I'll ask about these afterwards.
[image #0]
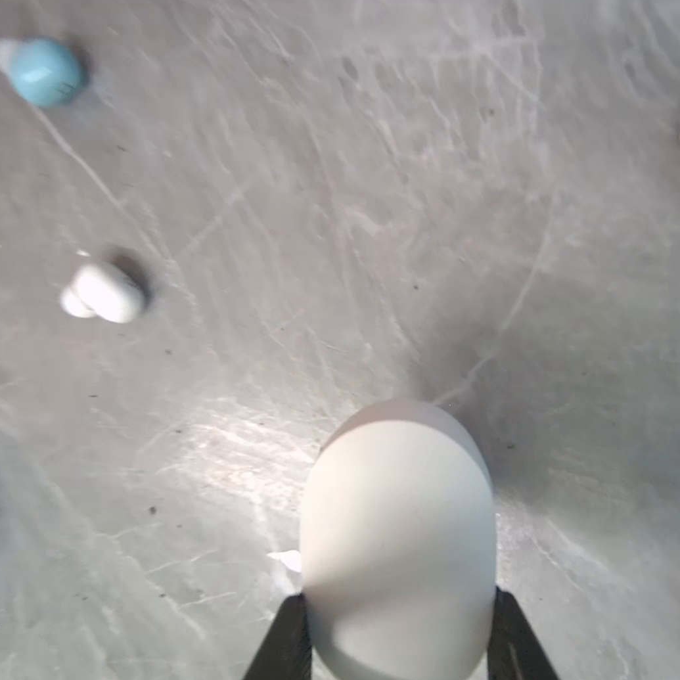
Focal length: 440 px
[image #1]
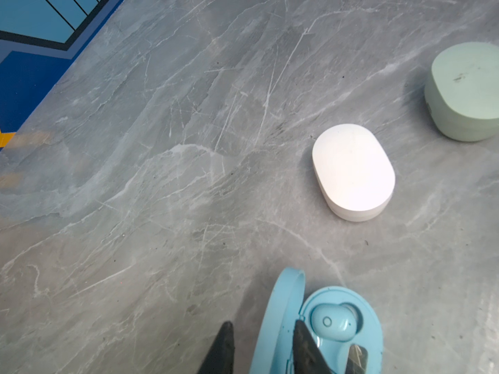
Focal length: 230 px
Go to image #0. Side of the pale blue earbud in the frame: left.
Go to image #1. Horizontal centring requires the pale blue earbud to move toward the left.
